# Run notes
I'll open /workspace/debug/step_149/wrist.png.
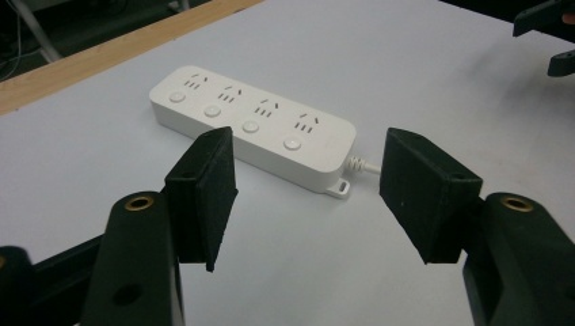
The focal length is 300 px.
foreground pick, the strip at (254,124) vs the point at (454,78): strip at (254,124)
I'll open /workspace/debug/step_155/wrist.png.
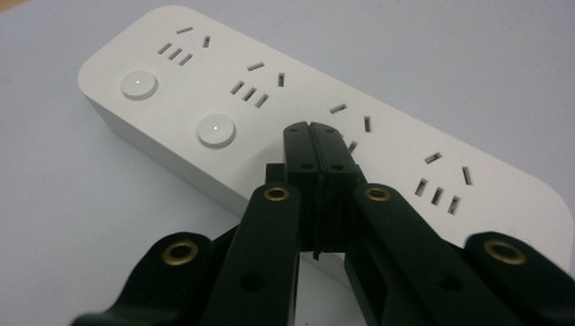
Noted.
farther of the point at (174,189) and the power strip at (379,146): point at (174,189)
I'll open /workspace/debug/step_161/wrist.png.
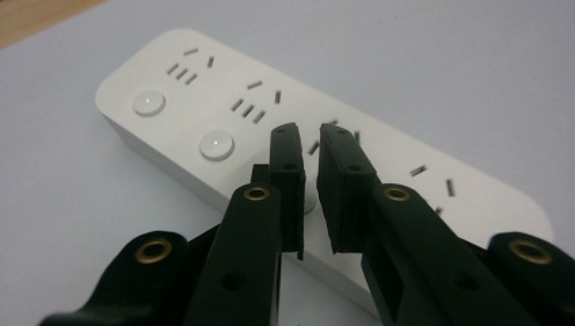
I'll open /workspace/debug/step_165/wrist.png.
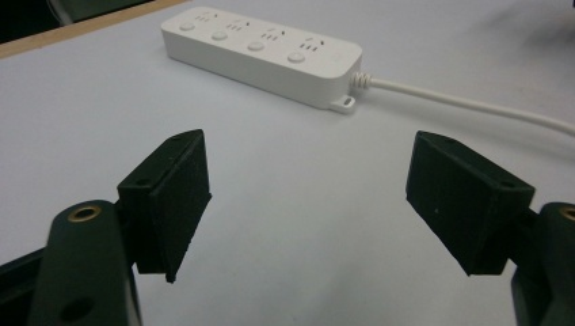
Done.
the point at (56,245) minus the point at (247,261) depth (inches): -4
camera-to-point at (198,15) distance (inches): 12
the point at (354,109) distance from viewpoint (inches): 10
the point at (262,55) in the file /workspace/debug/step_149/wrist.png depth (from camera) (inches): 16
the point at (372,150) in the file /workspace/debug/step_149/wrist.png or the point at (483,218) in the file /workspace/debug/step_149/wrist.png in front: point at (483,218) in the file /workspace/debug/step_149/wrist.png
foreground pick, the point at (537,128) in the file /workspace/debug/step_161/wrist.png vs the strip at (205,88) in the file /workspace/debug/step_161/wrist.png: strip at (205,88) in the file /workspace/debug/step_161/wrist.png
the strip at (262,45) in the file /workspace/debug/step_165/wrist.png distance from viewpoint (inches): 10
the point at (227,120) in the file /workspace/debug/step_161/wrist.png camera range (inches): 5
